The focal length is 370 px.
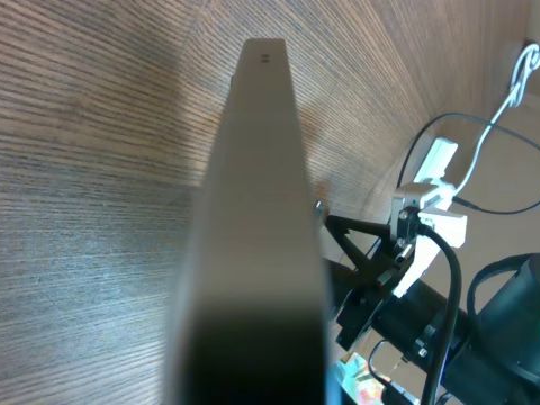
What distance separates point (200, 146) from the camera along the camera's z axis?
0.657 ft

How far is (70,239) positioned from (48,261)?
0.54 inches

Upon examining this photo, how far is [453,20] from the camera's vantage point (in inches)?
14.81

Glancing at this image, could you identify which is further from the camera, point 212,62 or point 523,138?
point 523,138

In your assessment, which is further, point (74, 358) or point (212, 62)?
point (74, 358)

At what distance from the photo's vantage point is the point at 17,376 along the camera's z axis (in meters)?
0.184

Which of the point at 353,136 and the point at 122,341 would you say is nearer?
the point at 122,341

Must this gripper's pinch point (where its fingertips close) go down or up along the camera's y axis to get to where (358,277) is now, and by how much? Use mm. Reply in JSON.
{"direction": "down", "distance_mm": 23}

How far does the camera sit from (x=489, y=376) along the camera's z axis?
0.247 meters

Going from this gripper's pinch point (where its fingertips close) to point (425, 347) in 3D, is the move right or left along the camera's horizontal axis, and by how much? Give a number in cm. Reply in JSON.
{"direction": "right", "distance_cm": 11.8}

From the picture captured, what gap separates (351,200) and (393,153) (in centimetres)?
8.3

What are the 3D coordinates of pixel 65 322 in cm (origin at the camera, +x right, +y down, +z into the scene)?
(-10.8, 6.4, 19.1)

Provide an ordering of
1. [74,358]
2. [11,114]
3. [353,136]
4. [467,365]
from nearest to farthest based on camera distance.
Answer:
1. [11,114]
2. [74,358]
3. [467,365]
4. [353,136]

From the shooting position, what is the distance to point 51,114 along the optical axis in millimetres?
135

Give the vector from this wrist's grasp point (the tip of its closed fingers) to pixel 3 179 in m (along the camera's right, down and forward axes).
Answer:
(-0.098, -0.043, 0.039)

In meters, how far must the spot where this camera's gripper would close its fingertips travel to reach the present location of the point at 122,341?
0.175

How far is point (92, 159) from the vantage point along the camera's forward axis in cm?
15.7

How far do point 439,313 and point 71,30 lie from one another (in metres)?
0.287

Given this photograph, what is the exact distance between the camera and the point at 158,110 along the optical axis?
0.555 feet

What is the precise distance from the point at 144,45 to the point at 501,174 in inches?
36.39

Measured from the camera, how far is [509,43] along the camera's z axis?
0.586 m

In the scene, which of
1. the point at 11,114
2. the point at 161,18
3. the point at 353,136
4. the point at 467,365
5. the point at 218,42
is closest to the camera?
the point at 11,114

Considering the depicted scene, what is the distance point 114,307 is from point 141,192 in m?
0.076

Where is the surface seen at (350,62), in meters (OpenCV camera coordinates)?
(0.059, -0.104, 0.270)

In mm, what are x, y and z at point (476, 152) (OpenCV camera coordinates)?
(466, -113, 824)

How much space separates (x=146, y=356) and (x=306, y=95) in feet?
0.713

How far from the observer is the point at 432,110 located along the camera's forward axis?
0.468 meters
